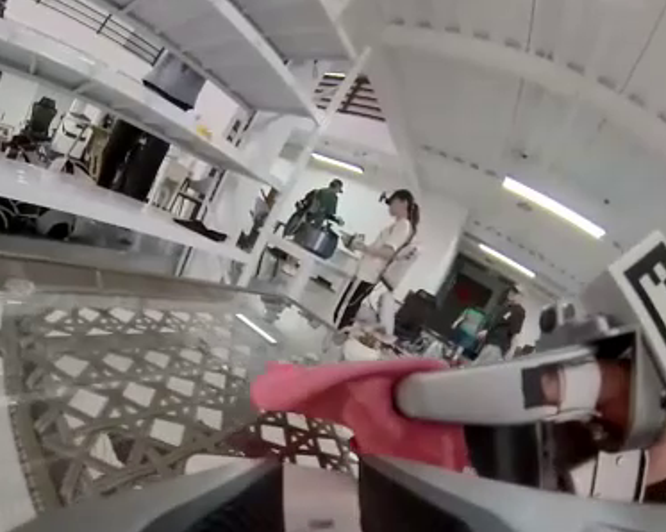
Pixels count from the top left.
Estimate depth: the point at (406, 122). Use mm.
3327 mm
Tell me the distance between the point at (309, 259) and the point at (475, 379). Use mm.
1808 mm
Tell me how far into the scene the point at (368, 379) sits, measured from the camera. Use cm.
14.7 cm
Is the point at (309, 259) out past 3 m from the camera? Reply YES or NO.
NO
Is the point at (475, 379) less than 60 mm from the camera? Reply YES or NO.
NO
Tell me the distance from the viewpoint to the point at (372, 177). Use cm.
520.9 cm
